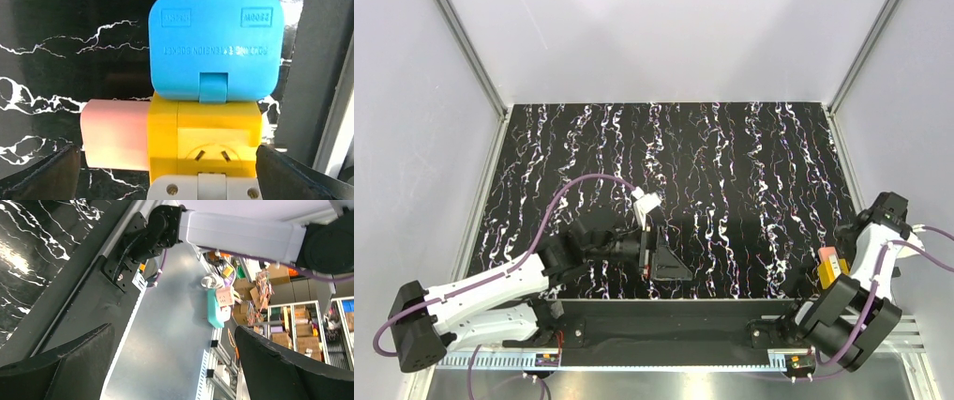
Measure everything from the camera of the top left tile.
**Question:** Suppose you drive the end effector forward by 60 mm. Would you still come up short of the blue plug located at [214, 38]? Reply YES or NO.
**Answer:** NO

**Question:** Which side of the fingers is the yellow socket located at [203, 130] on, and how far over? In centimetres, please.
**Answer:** Should be 1.8 cm to the right.

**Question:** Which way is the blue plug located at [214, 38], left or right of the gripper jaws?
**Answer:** That's right.

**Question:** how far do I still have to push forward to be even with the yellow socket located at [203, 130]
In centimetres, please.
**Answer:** Approximately 1.2 cm.

